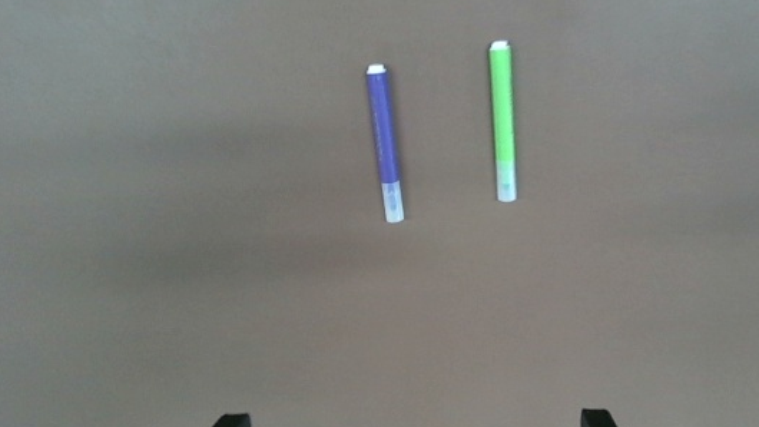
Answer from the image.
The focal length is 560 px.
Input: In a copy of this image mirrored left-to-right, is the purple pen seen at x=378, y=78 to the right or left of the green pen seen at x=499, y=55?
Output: right
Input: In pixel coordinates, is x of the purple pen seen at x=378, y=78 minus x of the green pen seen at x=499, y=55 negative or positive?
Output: negative
